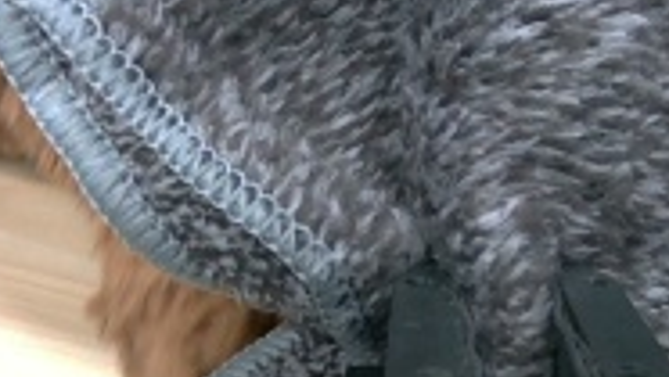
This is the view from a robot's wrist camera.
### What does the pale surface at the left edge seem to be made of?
Light-coloured wood.

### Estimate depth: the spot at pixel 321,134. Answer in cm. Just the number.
10

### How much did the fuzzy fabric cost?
Can't tell from the photo.

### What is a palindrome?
It is a word or phrase that reads the same forwards and backwards, such as "level".

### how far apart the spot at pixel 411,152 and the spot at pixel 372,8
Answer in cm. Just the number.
2

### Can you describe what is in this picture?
A close-up shows fuzzy grey fabric with a stitched edge, with dark gripper fingers at the bottom, something brown and furry behind it, and a pale wood-like surface at the left.

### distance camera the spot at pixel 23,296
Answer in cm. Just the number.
22

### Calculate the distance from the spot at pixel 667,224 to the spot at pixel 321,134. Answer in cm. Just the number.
5

